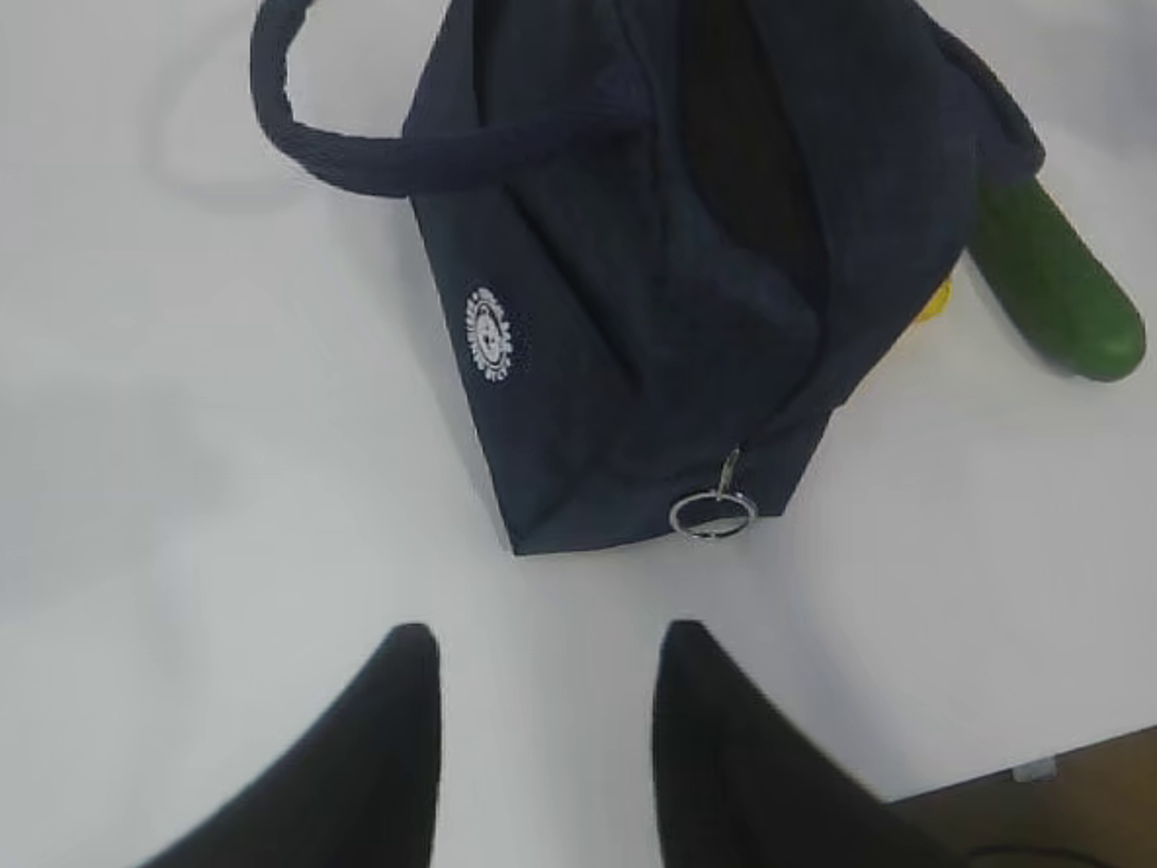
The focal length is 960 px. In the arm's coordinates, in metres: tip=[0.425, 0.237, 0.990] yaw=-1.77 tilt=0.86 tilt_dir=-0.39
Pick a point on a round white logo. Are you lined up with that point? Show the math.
Round white logo: at (493, 333)
Going straight down, the gripper lands at: (391, 852)
Offset right in the image: about 0.015 m
Offset up in the image: about 0.153 m
Image right, in the arm's axes = (cos(yaw), sin(yaw)) = (cos(-1.77), sin(-1.77)) = (-0.198, -0.980)
Image up, in the arm's axes = (-sin(yaw), cos(yaw)) = (0.980, -0.198)
Move = offset right * image right + offset up * image up = 0.015 * (-0.198, -0.980) + 0.153 * (0.980, -0.198) = (0.147, -0.045) m
Goal = tip + move = (0.425, 0.237) + (0.147, -0.045) = (0.572, 0.192) m
Length of the move = sqrt(0.147^2 + (-0.045)^2) = 0.154 m
Lined up (within 0.02 m)? 0.154 >= 0.02, so no
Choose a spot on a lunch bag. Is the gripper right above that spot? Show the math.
Lunch bag: at (649, 296)
Going straight down, the gripper lands at: (391, 852)
Offset right in the image: about 0.041 m
Offset up in the image: about 0.116 m
Image right, in the arm's axes = (cos(yaw), sin(yaw)) = (cos(-1.77), sin(-1.77)) = (-0.198, -0.980)
Image up, in the arm's axes = (-sin(yaw), cos(yaw)) = (0.980, -0.198)
Move = offset right * image right + offset up * image up = 0.041 * (-0.198, -0.980) + 0.116 * (0.980, -0.198) = (0.106, -0.063) m
Goal = tip + move = (0.425, 0.237) + (0.106, -0.063) = (0.531, 0.174) m
Length of the move = sqrt(0.106^2 + (-0.063)^2) = 0.123 m
Lined up (within 0.02 m)? 0.123 >= 0.02, so no
